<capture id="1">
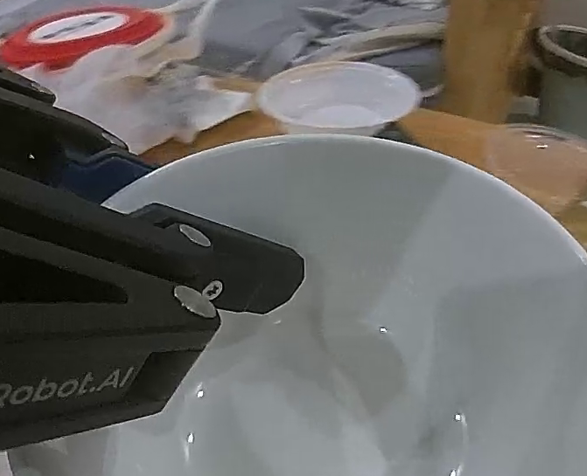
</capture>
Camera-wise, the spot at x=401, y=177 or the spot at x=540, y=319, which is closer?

The spot at x=540, y=319 is the nearer one.

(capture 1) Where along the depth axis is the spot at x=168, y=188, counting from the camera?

The depth is 12.5 centimeters.

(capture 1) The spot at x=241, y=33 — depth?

About 105.2 centimeters.

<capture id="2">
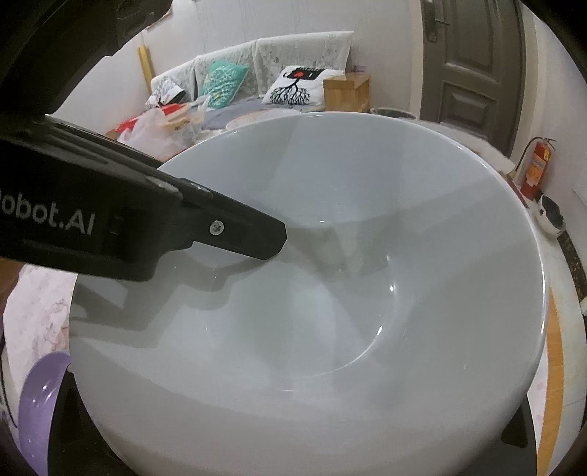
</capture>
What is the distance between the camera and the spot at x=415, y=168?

Approximately 7.9 centimeters.

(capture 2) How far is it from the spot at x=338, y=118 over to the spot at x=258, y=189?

Around 4.8 centimeters, point to point.

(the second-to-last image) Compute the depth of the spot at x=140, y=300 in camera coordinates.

Around 6.6 centimeters.

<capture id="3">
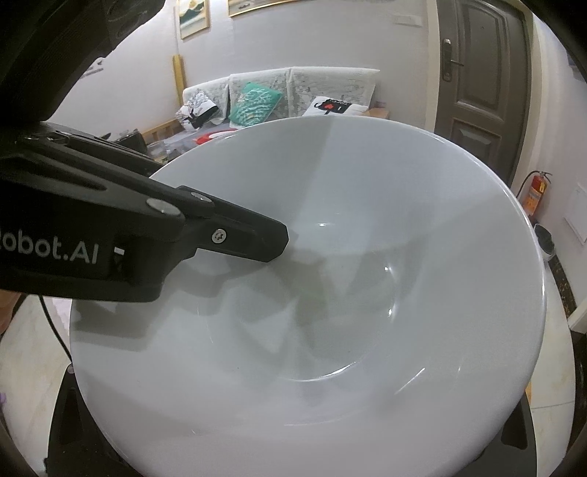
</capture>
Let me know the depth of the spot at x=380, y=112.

It's about 112.2 centimeters away.

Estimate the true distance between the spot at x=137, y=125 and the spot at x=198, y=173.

Somewhere around 228.6 centimeters.

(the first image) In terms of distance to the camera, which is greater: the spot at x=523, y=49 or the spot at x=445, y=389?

The farther one is the spot at x=523, y=49.

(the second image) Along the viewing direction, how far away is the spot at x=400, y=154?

8.0 centimeters from the camera.

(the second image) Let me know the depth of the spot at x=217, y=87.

Estimated at 119.5 centimeters.

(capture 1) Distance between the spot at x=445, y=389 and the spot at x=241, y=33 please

Close to 104.3 centimeters.

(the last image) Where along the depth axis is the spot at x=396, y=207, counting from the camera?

About 9.2 centimeters.

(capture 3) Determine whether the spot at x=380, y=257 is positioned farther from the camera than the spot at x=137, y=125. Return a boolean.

false

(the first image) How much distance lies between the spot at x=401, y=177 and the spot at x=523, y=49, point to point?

About 108.9 centimeters.

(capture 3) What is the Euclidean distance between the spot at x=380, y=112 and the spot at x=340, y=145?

Just about 140.8 centimeters.

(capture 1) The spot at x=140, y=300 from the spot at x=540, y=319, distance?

My estimate is 8.6 centimeters.

